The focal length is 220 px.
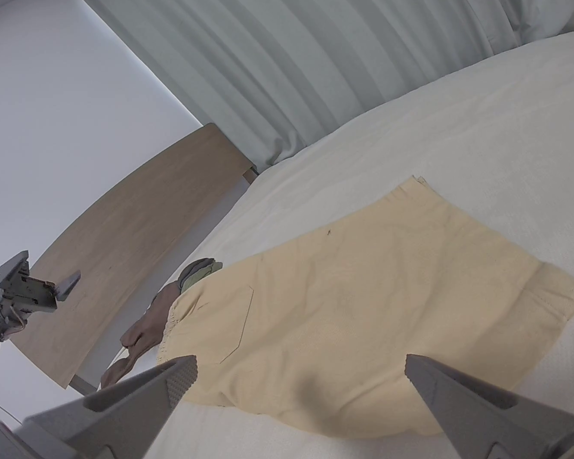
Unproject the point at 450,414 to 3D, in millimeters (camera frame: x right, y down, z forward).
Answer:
(54, 60, 48)

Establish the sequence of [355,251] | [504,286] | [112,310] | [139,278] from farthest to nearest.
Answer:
[139,278], [112,310], [355,251], [504,286]

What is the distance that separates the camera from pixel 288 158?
1.230 metres

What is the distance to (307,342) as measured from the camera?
16.1 centimetres

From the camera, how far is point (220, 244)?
737 millimetres

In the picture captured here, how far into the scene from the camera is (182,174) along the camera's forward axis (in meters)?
1.118

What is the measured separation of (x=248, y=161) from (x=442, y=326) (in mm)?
1419

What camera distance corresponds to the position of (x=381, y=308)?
153mm

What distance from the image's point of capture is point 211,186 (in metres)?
1.204

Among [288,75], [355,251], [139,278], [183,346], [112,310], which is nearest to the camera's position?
[355,251]

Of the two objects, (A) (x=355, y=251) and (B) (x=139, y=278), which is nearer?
(A) (x=355, y=251)

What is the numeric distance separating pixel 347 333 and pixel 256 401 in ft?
0.303

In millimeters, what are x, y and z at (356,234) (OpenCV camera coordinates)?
(83, 6, 261)

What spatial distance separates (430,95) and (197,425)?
0.914m

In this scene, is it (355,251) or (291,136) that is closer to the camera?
(355,251)

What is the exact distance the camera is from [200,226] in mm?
1108

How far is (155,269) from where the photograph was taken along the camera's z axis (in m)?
0.910

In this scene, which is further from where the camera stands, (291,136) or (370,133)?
(291,136)

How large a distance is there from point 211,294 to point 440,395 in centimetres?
34.8

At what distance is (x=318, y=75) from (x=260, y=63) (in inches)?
11.84

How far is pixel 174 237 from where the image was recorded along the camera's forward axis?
100.2 cm

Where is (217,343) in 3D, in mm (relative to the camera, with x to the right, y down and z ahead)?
(-89, 141, 255)

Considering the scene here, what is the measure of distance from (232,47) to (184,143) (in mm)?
568
